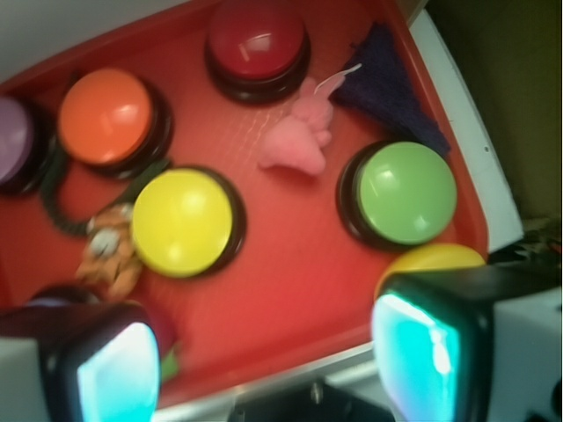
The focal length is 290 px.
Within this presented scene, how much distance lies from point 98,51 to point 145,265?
0.184 meters

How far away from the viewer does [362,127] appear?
0.238 m

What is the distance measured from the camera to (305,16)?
24.3 cm

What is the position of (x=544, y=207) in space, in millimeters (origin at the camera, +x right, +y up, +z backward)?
(231, 6, -220)

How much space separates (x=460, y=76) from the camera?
243 mm

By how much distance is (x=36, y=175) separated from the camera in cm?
23.0

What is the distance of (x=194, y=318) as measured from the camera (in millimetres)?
230

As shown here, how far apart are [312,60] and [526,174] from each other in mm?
205

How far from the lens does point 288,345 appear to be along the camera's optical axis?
8.96 inches

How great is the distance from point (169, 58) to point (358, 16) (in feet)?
0.553

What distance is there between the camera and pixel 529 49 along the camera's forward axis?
0.190 meters

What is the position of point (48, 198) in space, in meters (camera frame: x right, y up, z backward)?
(-0.183, 0.014, -0.232)

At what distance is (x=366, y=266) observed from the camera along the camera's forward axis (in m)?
0.232

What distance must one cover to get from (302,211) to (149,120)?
136 millimetres

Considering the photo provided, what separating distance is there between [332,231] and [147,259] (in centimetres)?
14.2

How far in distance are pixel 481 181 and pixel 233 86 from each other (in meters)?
0.223

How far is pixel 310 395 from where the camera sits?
210 millimetres

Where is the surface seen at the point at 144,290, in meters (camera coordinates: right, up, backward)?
(-0.099, -0.061, -0.231)
